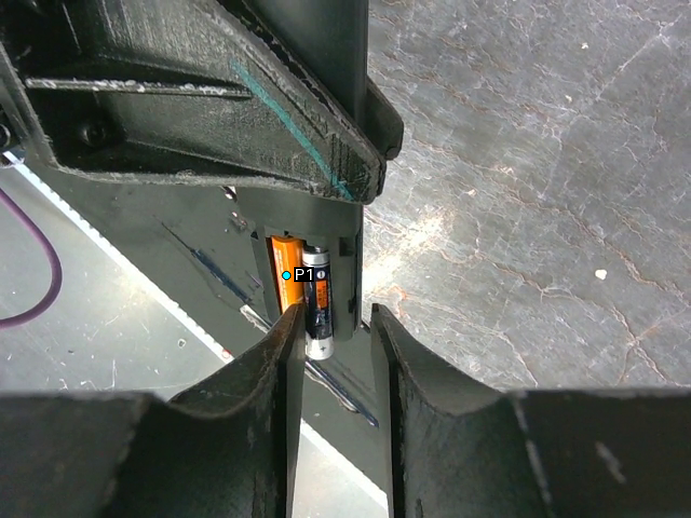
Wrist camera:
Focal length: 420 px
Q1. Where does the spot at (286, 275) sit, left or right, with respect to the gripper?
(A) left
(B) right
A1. A

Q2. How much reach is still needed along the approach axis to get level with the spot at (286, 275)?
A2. 0.5 cm

